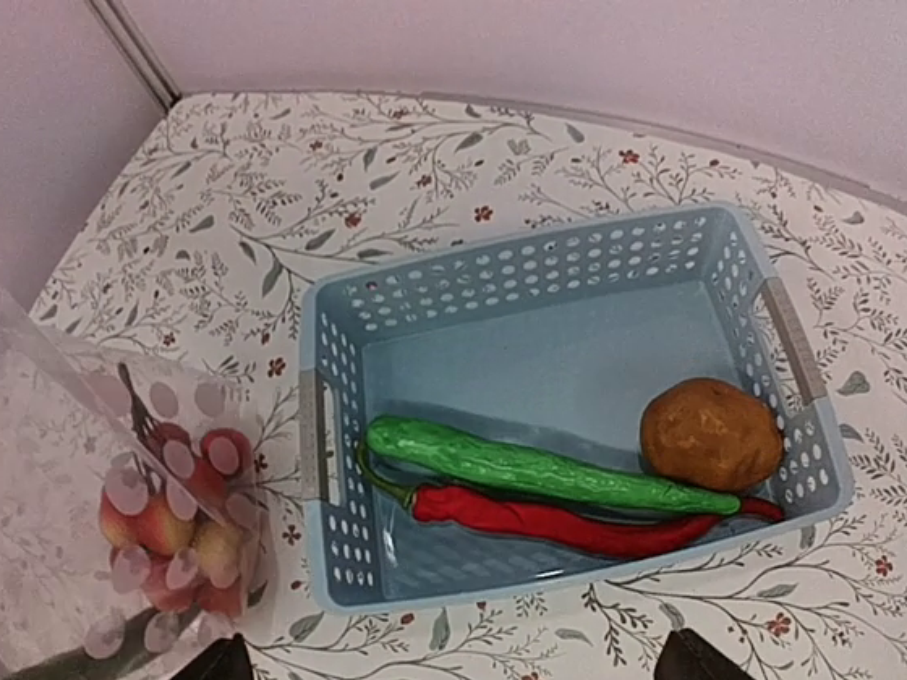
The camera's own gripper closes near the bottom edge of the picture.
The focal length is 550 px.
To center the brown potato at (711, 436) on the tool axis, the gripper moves 0.152 m right and 0.063 m down.
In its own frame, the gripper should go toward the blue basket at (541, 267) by 0.064 m right and 0.005 m up.
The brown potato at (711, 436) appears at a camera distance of 0.291 m.
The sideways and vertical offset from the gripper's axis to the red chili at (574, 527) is 0.076 m right and 0.124 m down.
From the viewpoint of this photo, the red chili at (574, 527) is 0.318 m away.
